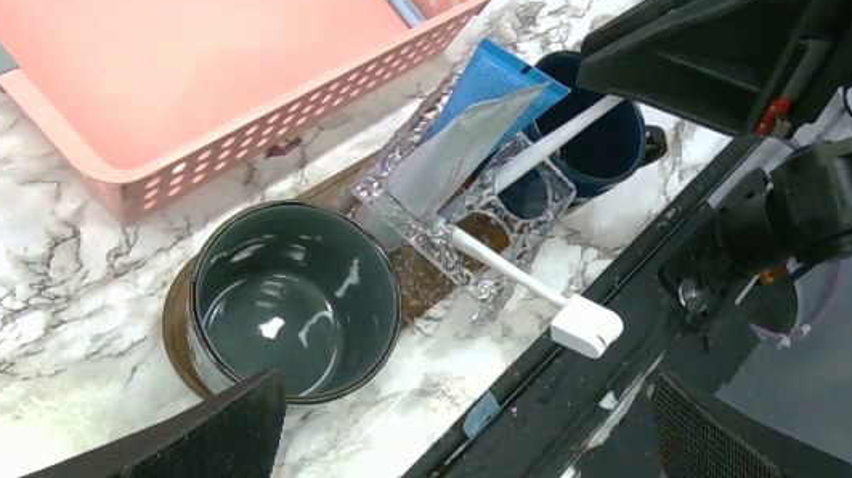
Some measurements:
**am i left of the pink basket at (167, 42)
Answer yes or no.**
no

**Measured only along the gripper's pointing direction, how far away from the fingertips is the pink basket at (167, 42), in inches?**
11.4

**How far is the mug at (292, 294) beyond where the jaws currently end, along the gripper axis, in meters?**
0.144

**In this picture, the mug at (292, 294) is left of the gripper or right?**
left

